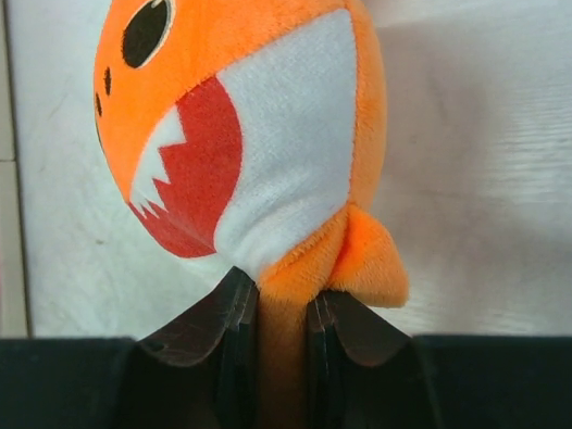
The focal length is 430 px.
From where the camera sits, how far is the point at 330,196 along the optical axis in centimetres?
10.8

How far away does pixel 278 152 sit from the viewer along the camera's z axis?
104 mm

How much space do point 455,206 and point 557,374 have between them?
0.20m

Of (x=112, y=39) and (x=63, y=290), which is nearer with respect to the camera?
(x=112, y=39)

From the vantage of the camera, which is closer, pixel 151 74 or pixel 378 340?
pixel 378 340

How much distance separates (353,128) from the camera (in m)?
0.11

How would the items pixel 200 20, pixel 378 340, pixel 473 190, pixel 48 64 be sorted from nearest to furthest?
1. pixel 378 340
2. pixel 200 20
3. pixel 473 190
4. pixel 48 64

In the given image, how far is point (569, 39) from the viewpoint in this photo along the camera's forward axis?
18.2 centimetres

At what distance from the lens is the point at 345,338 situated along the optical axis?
0.252 feet

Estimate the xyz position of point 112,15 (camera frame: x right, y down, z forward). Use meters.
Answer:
(-0.053, -0.060, 0.127)

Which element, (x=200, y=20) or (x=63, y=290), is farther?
(x=63, y=290)

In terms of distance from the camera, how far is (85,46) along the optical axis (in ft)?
1.27

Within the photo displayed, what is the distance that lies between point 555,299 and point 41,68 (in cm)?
48.5

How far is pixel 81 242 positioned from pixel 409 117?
338mm

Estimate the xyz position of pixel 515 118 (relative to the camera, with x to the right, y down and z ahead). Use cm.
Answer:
(10.6, -4.4, 19.6)

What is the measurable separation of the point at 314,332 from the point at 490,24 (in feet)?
0.61

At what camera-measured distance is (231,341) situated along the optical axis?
77 millimetres

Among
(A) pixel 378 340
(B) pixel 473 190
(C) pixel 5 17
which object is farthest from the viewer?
(C) pixel 5 17

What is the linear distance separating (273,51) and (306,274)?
0.177 ft

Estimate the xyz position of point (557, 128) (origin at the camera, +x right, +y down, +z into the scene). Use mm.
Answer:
(120, -38, 188)

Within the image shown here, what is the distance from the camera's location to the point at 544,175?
192 millimetres

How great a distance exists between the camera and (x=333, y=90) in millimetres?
106

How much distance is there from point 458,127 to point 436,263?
0.07 m
